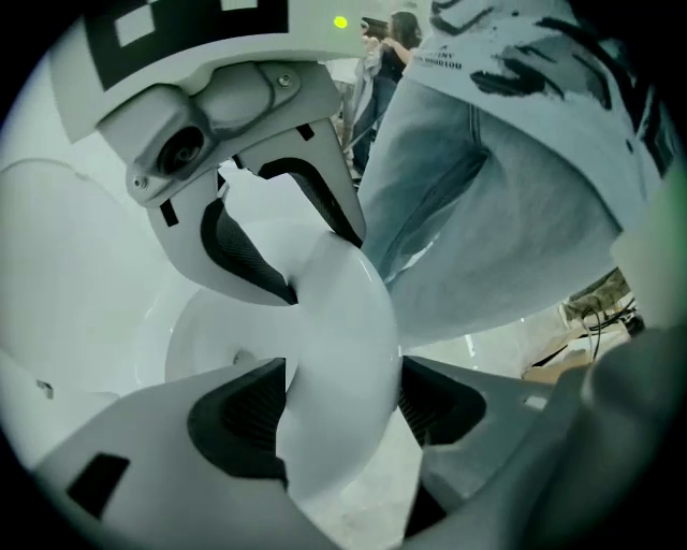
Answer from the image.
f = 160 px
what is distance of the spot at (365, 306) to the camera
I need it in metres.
~0.088 metres
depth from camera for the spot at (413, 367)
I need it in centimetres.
~6.5 centimetres
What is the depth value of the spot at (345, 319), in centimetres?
~9.7 centimetres
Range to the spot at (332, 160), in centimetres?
~7.1 centimetres
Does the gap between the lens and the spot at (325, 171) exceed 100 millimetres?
no
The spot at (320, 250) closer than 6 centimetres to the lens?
no
